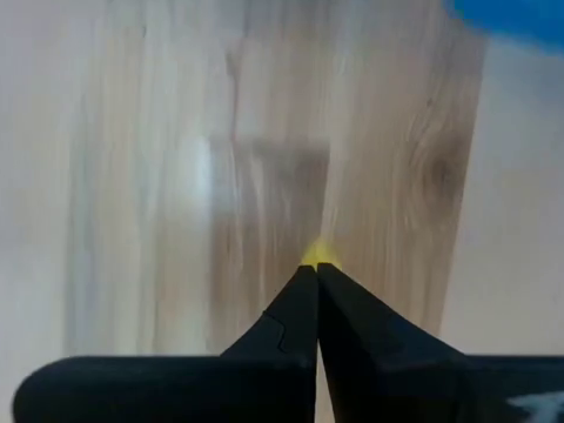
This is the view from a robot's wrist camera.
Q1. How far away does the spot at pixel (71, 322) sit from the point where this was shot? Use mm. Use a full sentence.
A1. From the viewpoint of this photo, the spot at pixel (71, 322) is 135 millimetres away.

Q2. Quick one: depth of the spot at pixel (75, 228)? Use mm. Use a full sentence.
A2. In this image, the depth of the spot at pixel (75, 228) is roughly 132 millimetres.

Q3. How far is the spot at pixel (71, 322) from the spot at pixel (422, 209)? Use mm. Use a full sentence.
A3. The real-world distance between the spot at pixel (71, 322) and the spot at pixel (422, 209) is approximately 128 millimetres.

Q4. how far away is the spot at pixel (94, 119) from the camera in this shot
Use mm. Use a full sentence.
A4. Along the camera's viewing axis, the spot at pixel (94, 119) is 128 millimetres out.

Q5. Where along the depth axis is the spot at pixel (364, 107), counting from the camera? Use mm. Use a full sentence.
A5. Along the camera's viewing axis, the spot at pixel (364, 107) is 121 millimetres out.

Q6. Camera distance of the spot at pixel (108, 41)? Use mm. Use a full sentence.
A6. The distance from the camera to the spot at pixel (108, 41) is 126 millimetres.

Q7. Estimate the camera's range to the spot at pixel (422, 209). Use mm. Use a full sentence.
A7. The spot at pixel (422, 209) is at a depth of 122 millimetres.

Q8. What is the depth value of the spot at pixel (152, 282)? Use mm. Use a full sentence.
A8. The z-distance from the camera to the spot at pixel (152, 282) is 131 millimetres.

